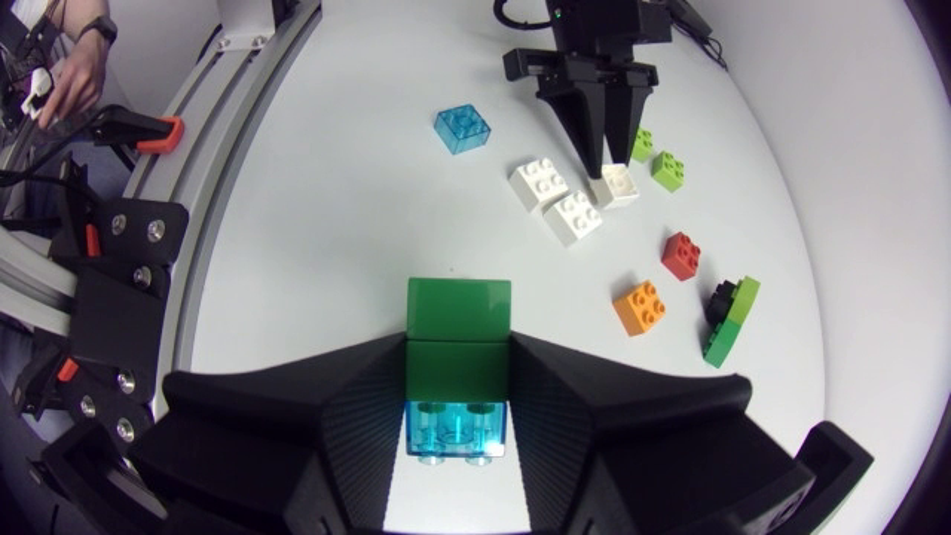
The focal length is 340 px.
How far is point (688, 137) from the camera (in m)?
0.368
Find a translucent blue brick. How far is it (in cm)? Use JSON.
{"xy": [464, 131], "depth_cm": 24.3}
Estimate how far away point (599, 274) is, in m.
0.247
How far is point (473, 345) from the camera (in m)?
0.098
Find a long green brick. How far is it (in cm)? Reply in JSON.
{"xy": [721, 341], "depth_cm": 22.4}
